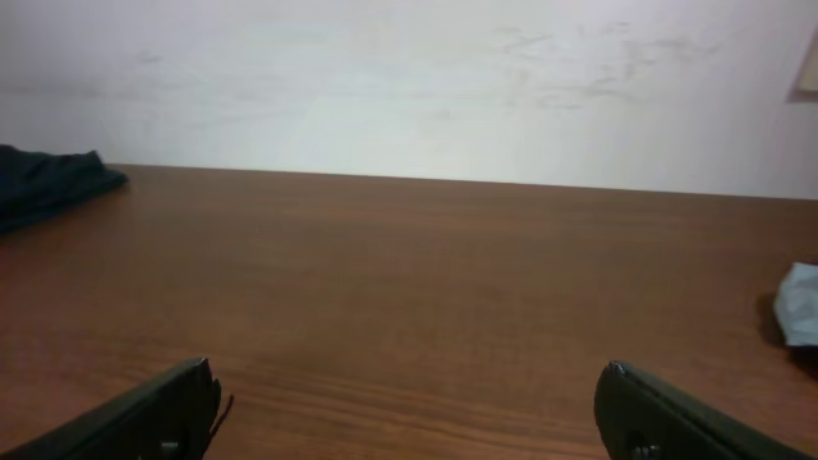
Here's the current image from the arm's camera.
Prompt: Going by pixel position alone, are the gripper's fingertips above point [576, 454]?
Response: Yes

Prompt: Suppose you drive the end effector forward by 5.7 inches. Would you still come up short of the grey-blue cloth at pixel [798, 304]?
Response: Yes

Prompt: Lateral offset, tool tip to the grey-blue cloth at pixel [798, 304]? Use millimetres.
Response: 314 right

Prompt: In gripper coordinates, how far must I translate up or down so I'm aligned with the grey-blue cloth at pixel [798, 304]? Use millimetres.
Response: 122 down

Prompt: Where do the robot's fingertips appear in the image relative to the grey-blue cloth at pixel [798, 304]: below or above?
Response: Below

